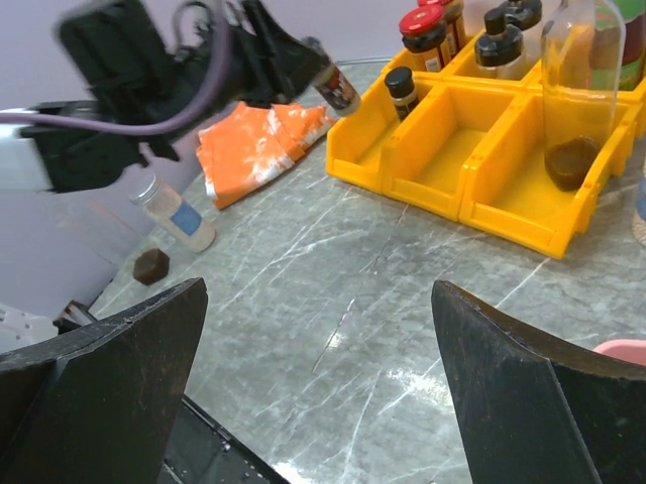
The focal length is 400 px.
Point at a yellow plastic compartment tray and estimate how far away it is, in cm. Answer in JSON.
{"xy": [429, 160], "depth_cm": 58.4}
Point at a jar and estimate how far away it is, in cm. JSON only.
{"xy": [422, 27], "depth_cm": 55.7}
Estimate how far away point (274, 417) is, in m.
0.459
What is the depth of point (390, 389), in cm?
42.2
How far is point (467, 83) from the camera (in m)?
0.533
